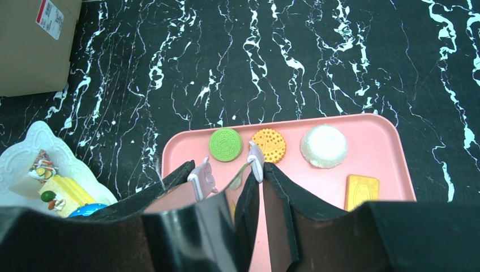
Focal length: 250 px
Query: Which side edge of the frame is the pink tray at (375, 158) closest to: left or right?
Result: right
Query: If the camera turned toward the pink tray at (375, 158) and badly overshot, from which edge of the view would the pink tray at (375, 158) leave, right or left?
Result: left
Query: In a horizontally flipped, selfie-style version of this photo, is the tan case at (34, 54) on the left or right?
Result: right
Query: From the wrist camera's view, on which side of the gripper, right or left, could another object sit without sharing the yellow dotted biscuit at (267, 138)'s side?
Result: left
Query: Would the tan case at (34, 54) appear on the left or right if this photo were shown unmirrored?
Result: left
